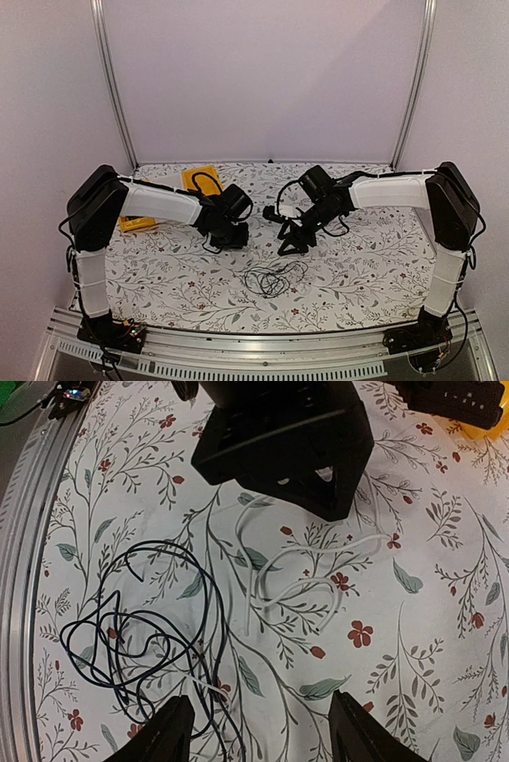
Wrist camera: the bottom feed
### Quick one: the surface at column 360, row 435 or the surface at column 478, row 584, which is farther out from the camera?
the surface at column 478, row 584

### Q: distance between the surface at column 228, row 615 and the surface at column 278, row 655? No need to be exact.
roughly 41 millimeters

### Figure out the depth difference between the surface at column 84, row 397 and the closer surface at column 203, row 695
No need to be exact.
roughly 110 millimeters

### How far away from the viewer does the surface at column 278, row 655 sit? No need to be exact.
roughly 161 millimeters

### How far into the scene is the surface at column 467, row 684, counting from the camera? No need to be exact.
roughly 135 millimeters

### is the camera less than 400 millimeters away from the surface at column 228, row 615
yes

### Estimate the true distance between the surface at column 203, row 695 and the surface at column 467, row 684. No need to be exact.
roughly 181 millimeters

